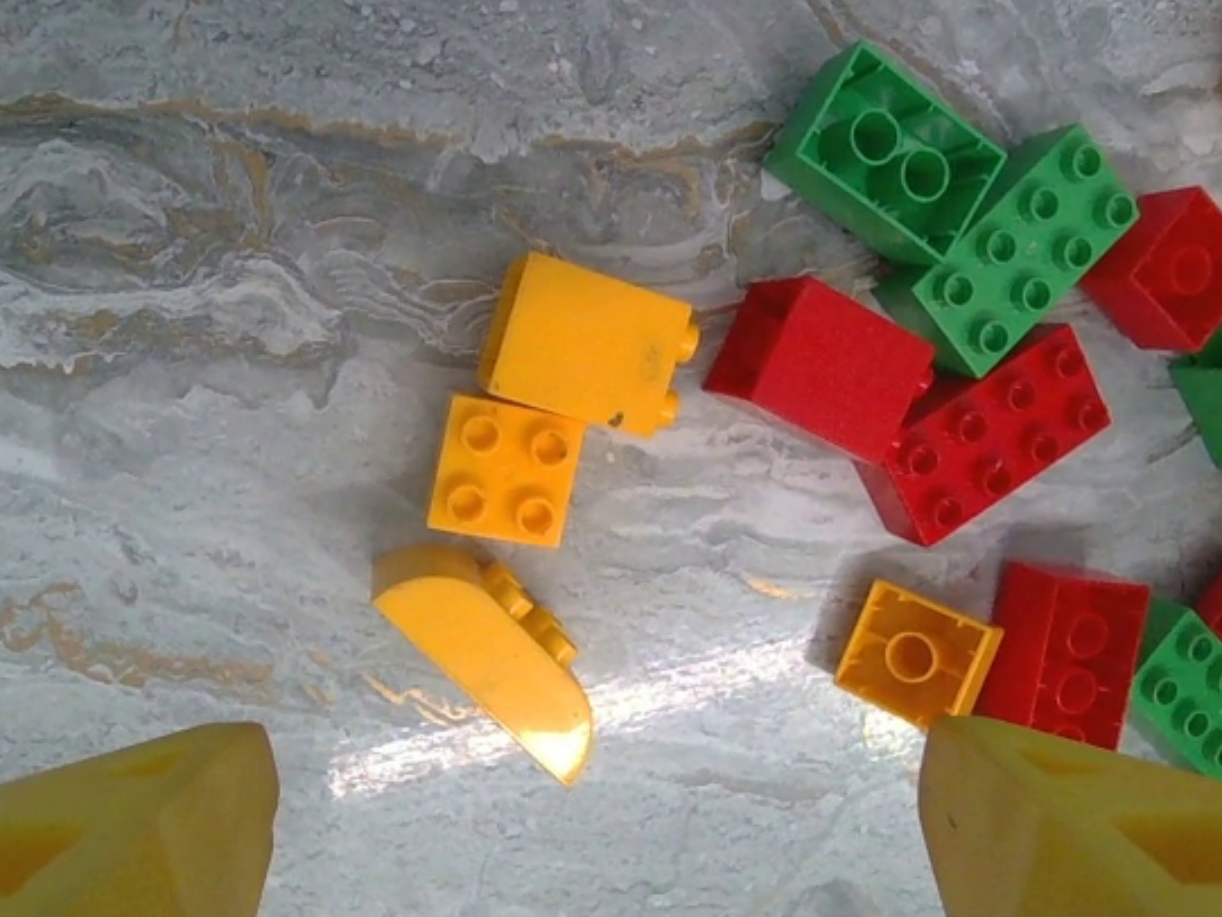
Is the red lego located at (1182, 267) lost if only the left half of the frame is kept?
=> yes
If this photo were printed mirror-reversed across a two-page spread, which page would the green brick located at (875, 152) be on, right or left?
=> left
From the camera's view, a person staring at the green brick located at (875, 152) hears 'look at the red lego located at (1182, 267)'. Which way do they turn, left or right?
=> right
